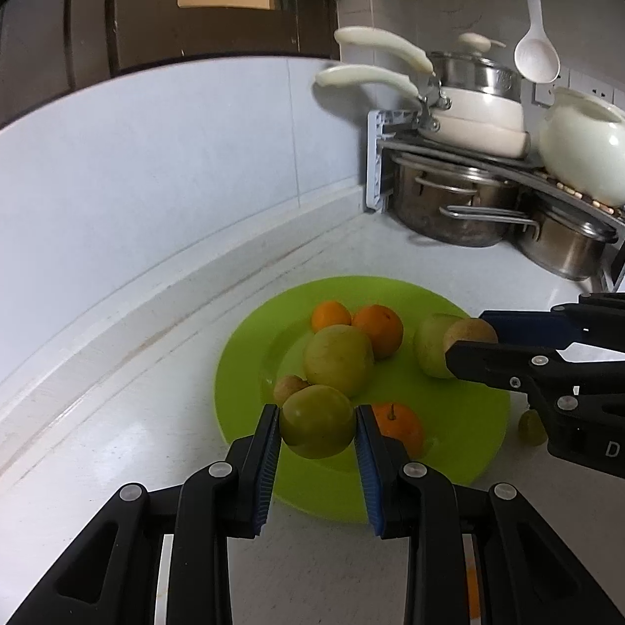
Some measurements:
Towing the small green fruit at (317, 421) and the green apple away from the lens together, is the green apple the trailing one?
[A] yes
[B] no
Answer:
[B]
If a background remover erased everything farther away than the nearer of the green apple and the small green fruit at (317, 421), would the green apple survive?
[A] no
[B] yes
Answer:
[A]
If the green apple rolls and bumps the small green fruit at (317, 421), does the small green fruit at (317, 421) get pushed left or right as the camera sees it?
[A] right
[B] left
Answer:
[B]
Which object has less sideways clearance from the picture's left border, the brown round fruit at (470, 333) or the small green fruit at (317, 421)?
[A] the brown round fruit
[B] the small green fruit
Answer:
[B]
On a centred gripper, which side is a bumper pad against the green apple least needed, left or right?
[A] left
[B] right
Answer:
[A]
